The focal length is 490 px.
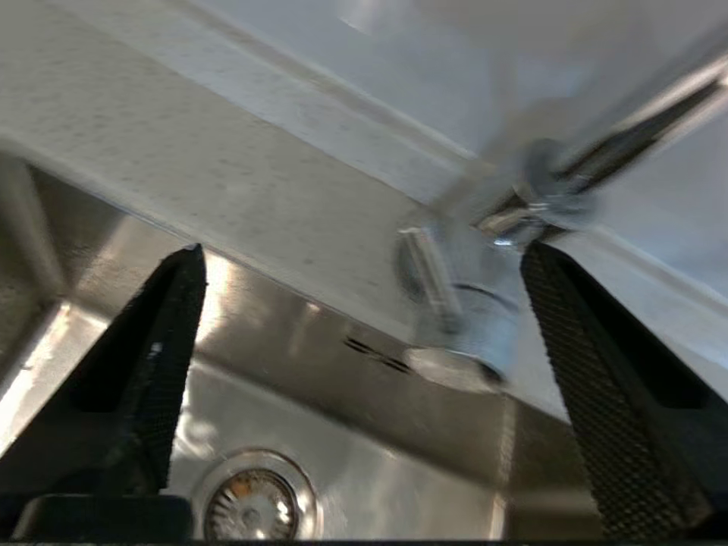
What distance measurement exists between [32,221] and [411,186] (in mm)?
243

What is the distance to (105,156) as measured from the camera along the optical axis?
0.869 ft

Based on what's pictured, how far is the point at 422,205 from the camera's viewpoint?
0.337 metres

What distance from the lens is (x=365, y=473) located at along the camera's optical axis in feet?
1.578

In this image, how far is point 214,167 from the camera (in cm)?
29.0

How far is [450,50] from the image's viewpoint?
24.4 cm

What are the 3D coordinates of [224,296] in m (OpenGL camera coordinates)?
(-0.094, -0.016, -0.324)

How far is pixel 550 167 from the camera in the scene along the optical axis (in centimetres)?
19.9

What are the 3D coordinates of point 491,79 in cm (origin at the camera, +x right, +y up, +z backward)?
(6.2, 9.6, -25.2)

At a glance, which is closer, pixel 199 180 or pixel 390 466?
pixel 199 180

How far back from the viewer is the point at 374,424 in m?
0.466

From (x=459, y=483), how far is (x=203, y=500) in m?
0.254

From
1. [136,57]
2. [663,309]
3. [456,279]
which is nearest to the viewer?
[456,279]

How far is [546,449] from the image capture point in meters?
0.387

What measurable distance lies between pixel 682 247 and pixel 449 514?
330 mm

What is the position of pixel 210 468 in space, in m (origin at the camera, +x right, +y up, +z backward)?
(-0.139, -0.175, -0.429)

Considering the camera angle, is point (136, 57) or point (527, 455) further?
point (527, 455)

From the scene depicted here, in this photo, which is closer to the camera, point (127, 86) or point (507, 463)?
point (127, 86)

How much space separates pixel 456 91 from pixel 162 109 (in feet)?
0.558

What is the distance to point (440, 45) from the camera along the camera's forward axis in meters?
0.244

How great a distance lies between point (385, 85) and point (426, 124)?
0.107 ft

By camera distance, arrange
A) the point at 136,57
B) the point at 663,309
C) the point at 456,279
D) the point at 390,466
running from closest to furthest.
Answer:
1. the point at 456,279
2. the point at 136,57
3. the point at 663,309
4. the point at 390,466

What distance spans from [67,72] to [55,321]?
23.3 centimetres
